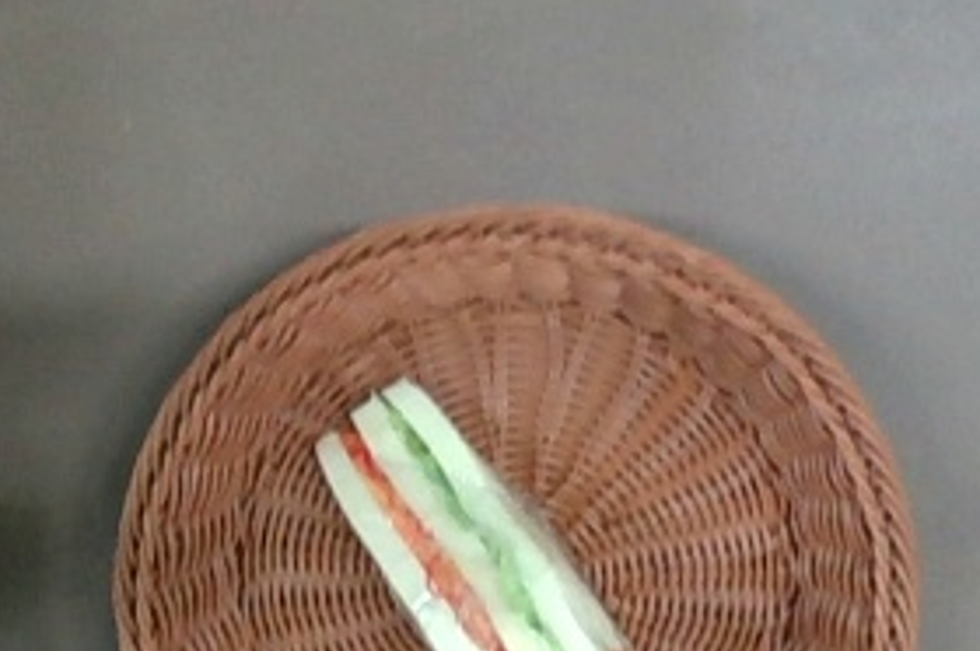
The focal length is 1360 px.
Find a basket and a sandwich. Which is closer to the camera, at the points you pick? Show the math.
Basket: at (705, 463), depth ≈ 52.5 cm
Sandwich: at (474, 561), depth ≈ 46.3 cm
Depths: 46.3 < 52.5
Closer to the camera: sandwich
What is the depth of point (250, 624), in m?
0.54
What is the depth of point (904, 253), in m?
0.53
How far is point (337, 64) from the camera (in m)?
0.52
